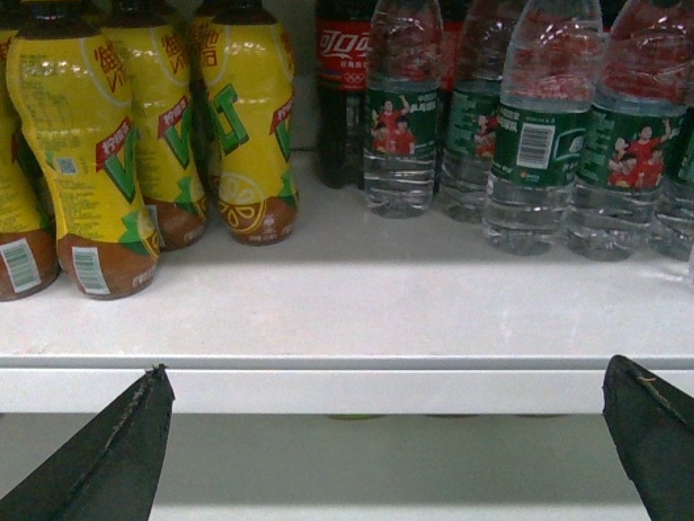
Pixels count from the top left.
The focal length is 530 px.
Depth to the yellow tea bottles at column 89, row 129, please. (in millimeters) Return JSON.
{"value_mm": 307}
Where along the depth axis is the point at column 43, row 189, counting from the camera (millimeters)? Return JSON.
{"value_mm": 357}
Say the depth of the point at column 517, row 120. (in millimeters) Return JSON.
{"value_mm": 384}
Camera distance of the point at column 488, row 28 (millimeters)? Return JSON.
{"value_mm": 407}
